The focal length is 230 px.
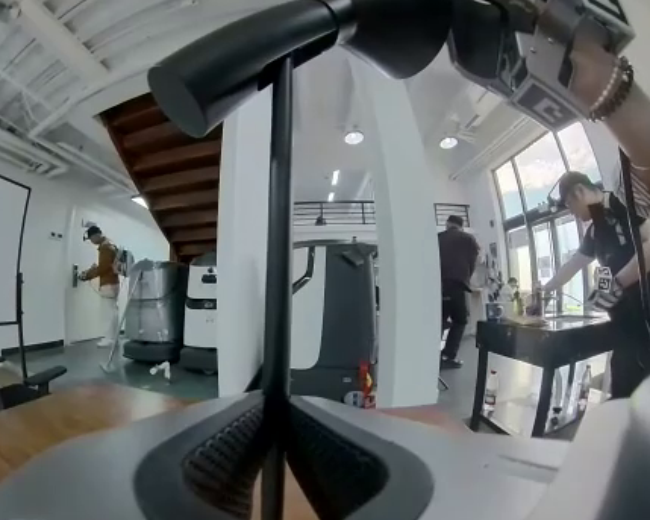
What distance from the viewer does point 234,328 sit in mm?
1103

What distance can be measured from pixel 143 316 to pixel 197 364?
0.854 meters

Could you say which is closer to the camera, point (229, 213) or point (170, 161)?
point (229, 213)

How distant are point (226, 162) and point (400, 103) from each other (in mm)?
1026

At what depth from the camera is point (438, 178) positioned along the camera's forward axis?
25.497ft

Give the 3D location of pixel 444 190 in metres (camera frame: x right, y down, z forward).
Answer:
(4.183, -2.437, 7.738)

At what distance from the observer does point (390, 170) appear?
105.1cm

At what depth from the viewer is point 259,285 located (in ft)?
5.634

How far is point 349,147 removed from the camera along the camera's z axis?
594.1 centimetres

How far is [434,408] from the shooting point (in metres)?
0.480

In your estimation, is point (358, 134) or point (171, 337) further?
point (358, 134)

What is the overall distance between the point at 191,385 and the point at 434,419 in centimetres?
168.3

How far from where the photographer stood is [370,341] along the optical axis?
1.347 meters

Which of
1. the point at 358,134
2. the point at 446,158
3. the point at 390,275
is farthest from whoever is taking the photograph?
the point at 446,158

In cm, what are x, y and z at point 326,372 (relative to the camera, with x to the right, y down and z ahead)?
(2.6, 67.2, 128.8)

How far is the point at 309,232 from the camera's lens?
6364 millimetres

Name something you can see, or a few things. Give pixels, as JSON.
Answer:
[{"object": "thin black stem", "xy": [279, 250]}]

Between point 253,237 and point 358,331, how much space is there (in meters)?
0.962
